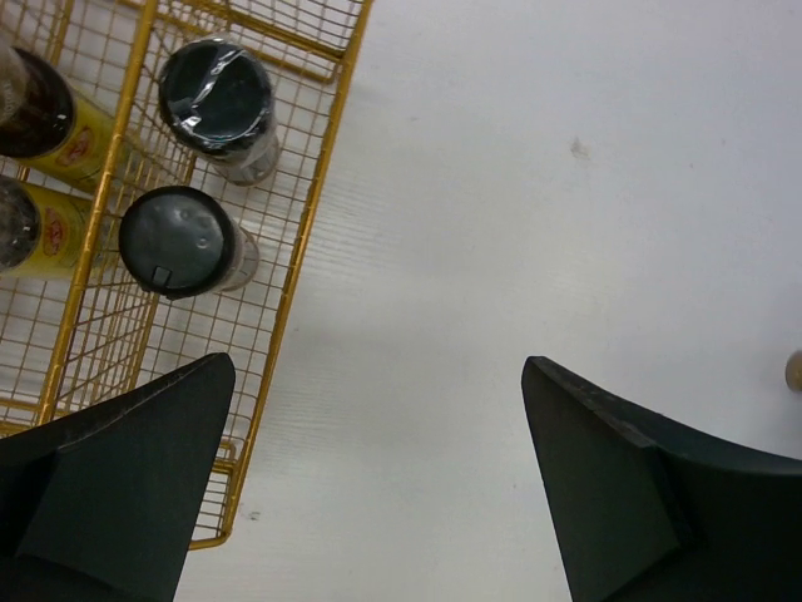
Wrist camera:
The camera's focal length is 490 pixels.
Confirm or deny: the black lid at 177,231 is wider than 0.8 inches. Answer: Yep
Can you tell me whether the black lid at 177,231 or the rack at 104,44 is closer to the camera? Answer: The black lid
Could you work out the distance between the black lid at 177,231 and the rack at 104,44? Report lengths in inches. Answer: 7.7 inches
